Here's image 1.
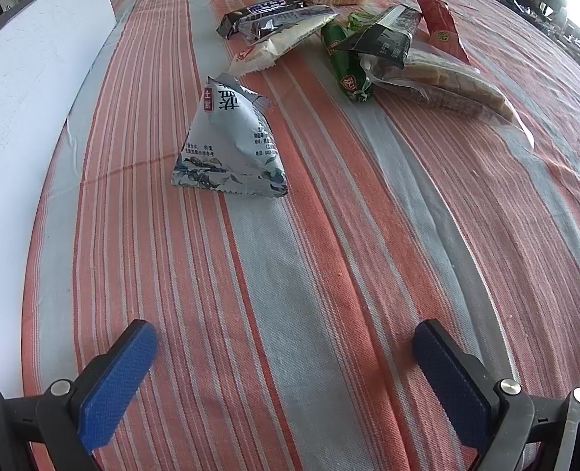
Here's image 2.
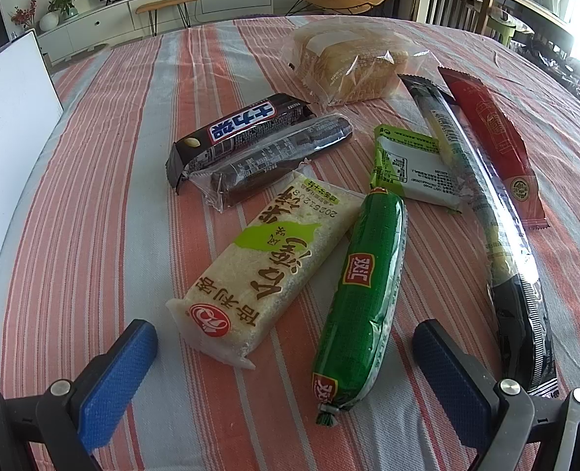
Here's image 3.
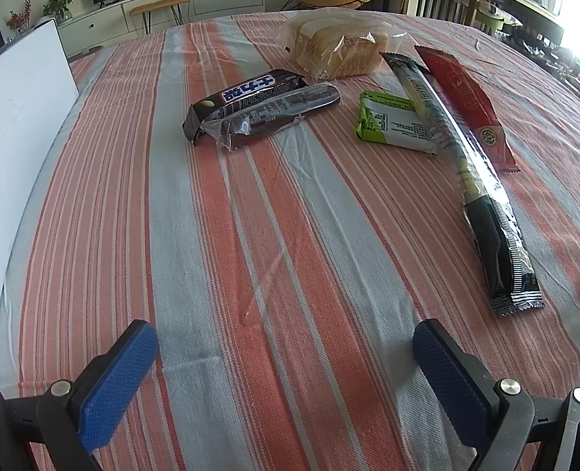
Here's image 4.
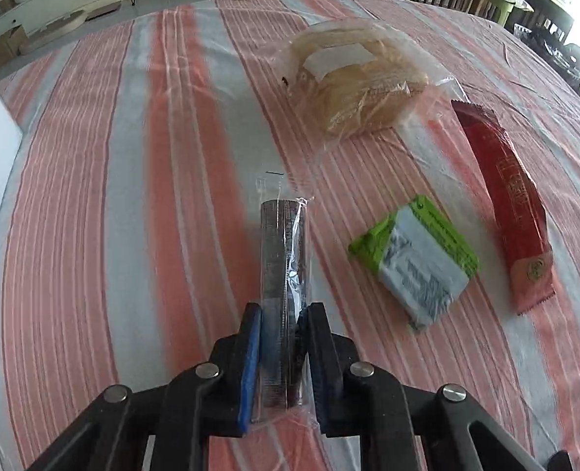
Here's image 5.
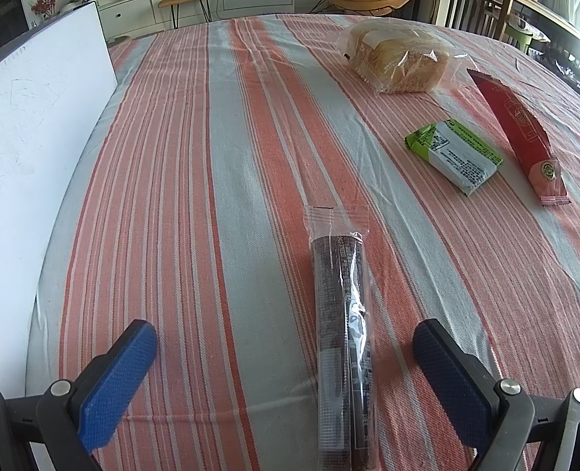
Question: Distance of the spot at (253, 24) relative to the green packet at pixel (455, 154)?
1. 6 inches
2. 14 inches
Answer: 2

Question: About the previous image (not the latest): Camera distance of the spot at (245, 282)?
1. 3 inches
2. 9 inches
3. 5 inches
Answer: 3

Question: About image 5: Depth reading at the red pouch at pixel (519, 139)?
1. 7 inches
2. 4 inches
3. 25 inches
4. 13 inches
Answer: 1

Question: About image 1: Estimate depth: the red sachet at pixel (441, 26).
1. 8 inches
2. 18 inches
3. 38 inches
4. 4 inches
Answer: 1

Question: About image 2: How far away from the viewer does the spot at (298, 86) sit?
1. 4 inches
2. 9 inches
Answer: 2

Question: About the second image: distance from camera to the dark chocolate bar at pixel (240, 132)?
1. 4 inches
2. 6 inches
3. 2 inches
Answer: 2

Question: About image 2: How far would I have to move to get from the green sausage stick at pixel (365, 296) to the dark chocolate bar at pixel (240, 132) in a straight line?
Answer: 4 inches

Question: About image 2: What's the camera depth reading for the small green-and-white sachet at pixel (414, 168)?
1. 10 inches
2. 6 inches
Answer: 2

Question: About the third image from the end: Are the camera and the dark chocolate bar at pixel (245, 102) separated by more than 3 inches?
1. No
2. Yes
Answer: 2

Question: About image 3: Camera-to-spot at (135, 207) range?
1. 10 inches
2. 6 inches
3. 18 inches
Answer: 2

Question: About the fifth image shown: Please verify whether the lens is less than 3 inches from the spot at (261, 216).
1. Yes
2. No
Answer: 2

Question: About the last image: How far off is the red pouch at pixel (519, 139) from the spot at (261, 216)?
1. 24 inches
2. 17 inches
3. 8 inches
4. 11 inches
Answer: 3

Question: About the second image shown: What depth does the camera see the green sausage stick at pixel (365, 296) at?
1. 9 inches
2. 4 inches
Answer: 2

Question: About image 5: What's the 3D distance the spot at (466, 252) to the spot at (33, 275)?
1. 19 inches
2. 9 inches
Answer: 2

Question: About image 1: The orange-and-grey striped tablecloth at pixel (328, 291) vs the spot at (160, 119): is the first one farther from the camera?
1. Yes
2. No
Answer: 2

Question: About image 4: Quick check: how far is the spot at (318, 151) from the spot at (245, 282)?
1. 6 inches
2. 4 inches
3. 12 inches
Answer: 2

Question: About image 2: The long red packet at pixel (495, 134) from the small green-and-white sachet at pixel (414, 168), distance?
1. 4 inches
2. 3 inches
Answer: 2

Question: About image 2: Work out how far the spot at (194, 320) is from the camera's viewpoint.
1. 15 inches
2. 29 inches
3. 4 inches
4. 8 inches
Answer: 3

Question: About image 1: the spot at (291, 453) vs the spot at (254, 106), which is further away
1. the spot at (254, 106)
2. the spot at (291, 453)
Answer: 1

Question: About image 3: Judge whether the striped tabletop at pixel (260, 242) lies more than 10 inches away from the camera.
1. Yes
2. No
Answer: 2

